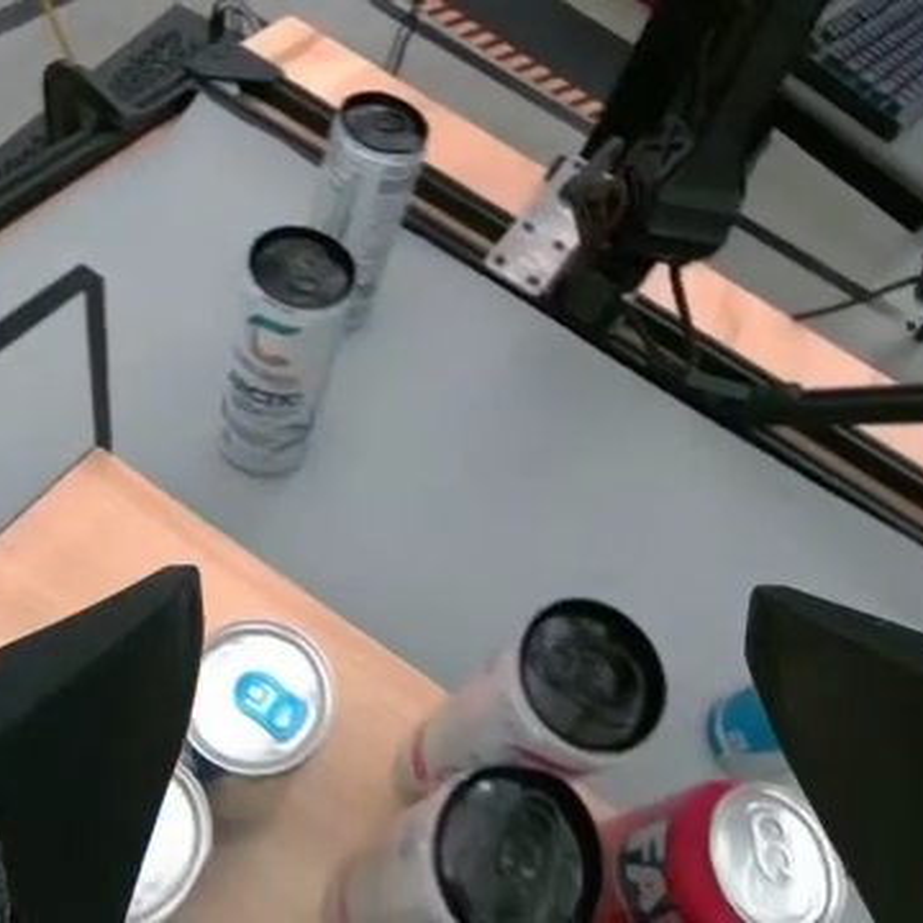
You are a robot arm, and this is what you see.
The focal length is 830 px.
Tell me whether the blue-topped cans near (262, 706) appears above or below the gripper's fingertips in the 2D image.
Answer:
Below.
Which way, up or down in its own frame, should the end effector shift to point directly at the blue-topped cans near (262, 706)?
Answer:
Down.
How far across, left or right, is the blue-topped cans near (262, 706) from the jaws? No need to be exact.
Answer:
0.05 metres left.
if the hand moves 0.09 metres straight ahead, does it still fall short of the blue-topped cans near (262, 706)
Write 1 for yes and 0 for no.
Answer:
1
